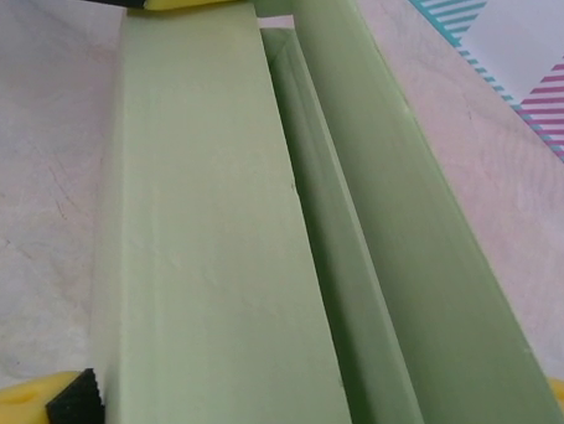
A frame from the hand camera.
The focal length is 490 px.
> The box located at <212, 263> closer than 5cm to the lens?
no
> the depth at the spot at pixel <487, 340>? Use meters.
around 0.077m
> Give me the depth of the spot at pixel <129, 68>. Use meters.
around 0.123m
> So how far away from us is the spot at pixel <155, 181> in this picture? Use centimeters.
around 10.3cm
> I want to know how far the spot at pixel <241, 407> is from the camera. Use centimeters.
around 7.7cm
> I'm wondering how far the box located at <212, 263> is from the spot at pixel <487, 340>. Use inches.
around 2.0in
